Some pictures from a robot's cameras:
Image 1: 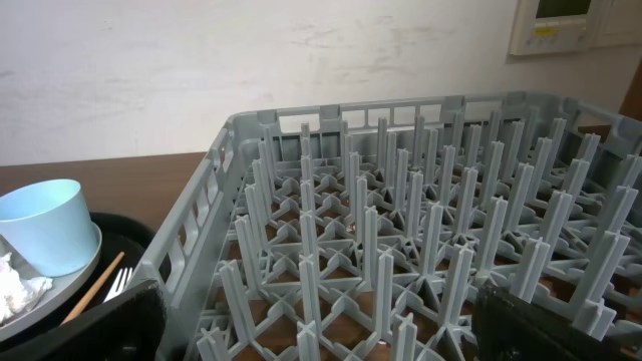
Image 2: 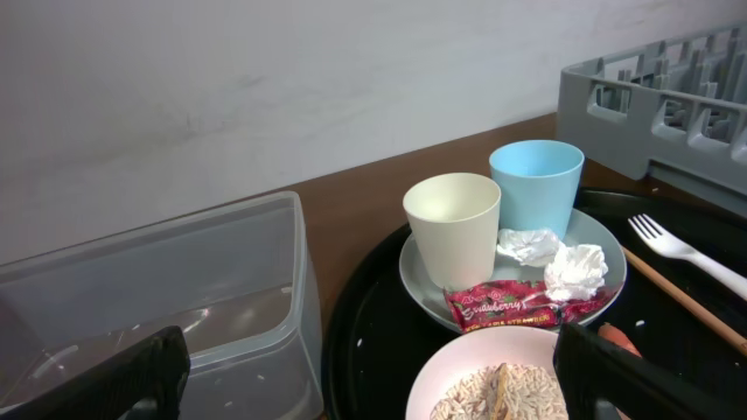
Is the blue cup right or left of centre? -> right
